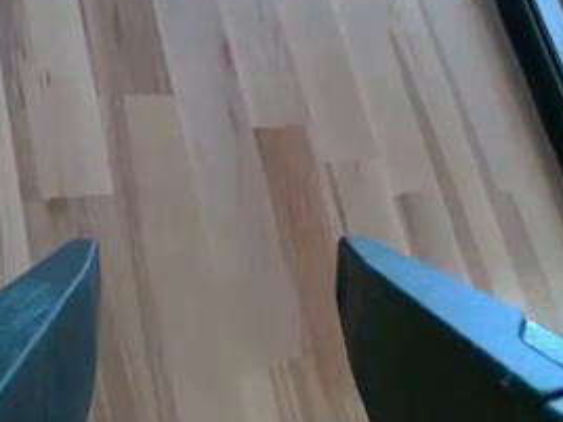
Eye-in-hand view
The z-distance from the camera to the point at x=391, y=162 is forty-two centimetres.
The point at x=66, y=61 sits thirty centimetres from the camera.
In camera coordinates, the point at x=505, y=97 has a depth of fifty-two centimetres.
The direct distance between the point at x=227, y=420 and the point at x=505, y=97 works out to thirty-three centimetres.
